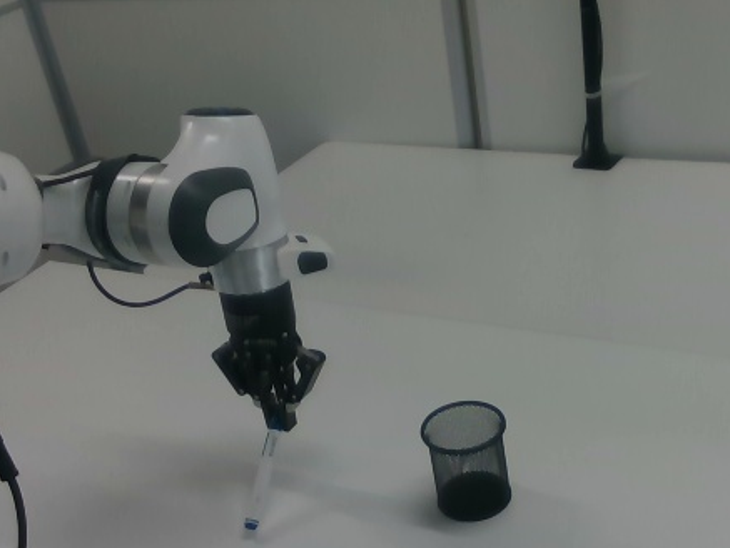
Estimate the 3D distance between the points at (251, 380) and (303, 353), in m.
0.07
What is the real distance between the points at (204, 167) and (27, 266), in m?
0.23
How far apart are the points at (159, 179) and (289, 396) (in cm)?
29.9
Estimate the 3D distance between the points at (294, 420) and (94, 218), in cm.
32.1
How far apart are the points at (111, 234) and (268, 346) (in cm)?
21.8
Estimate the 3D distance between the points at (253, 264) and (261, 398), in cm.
17.7
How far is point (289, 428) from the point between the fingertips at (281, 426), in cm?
1.6
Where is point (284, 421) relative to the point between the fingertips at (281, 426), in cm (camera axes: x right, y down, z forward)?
0.7, -0.7, -2.0
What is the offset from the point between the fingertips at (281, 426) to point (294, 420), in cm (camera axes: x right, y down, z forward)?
1.8, -0.8, -1.6
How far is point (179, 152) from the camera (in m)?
0.94
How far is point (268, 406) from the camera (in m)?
1.14
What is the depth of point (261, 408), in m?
1.15
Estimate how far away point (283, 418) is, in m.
1.13
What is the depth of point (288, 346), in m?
1.08
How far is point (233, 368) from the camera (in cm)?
112.9
